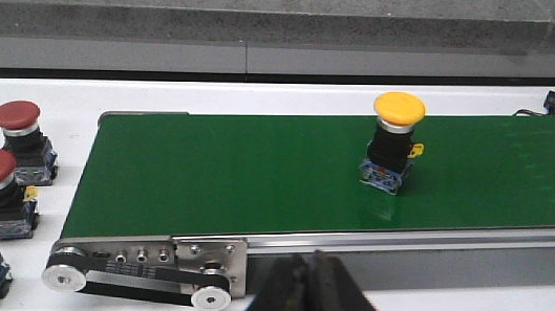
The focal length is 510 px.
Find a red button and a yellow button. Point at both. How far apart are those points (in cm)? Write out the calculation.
Red button: at (15, 115), depth ≈ 44.2 cm
Yellow button: at (400, 108), depth ≈ 38.3 cm
Gap in the image plane ≈ 31.8 cm
Depth gap = 44.2 − 38.3 = 5.9 cm
Distance = √(gap in the image plane² + depth gap²) = √(31.8² + 5.9²) = 32.3 cm
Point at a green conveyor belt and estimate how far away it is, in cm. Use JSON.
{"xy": [164, 175], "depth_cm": 40.7}
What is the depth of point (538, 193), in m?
0.42
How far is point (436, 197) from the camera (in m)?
0.41
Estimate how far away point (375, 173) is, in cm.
40.9
